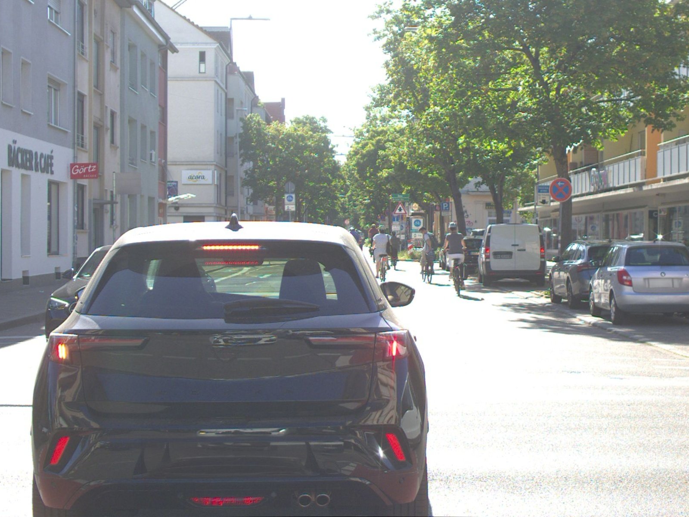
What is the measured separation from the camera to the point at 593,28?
109ft

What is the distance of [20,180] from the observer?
35806 millimetres

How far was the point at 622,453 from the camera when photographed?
9881 mm

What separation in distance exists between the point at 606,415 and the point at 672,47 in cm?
2618

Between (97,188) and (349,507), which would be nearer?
(349,507)

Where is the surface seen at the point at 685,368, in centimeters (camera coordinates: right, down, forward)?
(407, 130, 1761)

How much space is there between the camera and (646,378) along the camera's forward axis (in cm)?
1596

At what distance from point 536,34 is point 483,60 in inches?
314

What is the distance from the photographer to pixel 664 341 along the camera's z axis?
22539 mm

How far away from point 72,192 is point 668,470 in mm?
35359

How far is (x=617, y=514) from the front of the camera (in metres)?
7.96

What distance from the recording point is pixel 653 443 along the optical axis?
10.6 m

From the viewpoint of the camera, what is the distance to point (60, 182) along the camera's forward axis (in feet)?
130

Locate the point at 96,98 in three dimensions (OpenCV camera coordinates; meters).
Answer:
(-7.87, -5.06, 46.83)

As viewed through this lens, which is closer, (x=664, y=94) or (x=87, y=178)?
(x=664, y=94)

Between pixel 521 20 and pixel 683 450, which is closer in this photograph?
pixel 683 450

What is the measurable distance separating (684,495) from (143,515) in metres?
3.60

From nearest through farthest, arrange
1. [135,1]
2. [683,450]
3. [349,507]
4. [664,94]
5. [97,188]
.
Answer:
1. [349,507]
2. [683,450]
3. [664,94]
4. [97,188]
5. [135,1]

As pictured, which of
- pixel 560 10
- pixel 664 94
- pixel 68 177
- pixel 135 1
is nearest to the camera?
pixel 560 10

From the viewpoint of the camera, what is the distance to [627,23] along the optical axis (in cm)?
3336

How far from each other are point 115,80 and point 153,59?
27.7 ft

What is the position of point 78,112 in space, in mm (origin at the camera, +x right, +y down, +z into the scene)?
(-7760, -4241, 43014)

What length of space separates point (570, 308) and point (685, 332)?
735 cm
